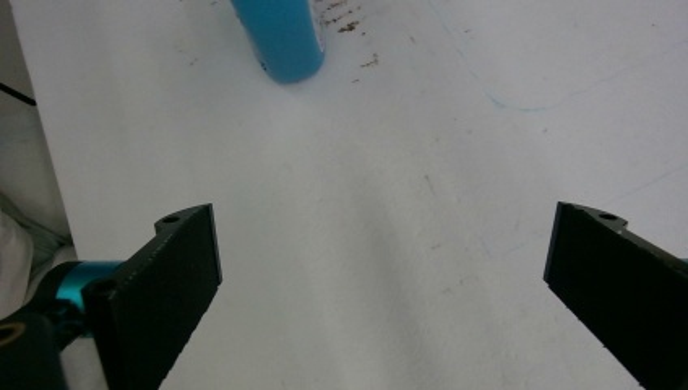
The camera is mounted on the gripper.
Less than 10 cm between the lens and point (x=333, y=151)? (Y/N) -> N
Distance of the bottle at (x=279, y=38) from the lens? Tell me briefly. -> Approximately 20.4 cm.
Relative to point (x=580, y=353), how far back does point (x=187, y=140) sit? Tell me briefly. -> By about 4.6 cm.
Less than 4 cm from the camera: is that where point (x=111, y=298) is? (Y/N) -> N
